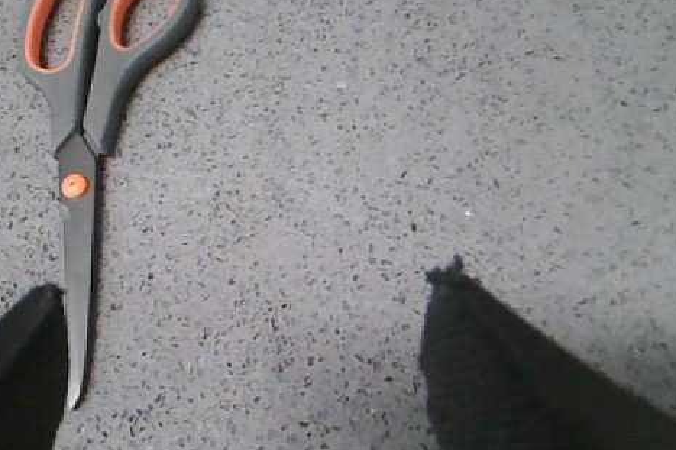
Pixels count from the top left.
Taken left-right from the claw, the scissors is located 6.5 centimeters to the left.
